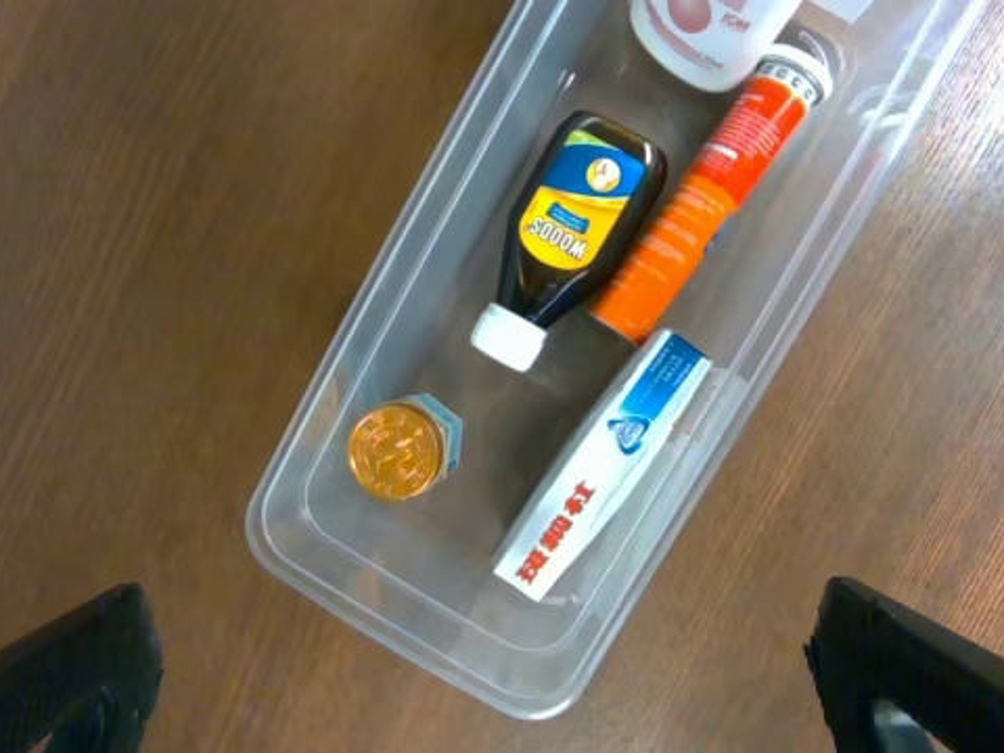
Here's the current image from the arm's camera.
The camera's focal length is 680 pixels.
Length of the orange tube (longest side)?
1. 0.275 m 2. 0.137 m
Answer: 2
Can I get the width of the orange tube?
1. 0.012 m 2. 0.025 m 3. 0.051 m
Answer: 2
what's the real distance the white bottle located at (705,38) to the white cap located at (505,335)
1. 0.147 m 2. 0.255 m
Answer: 1
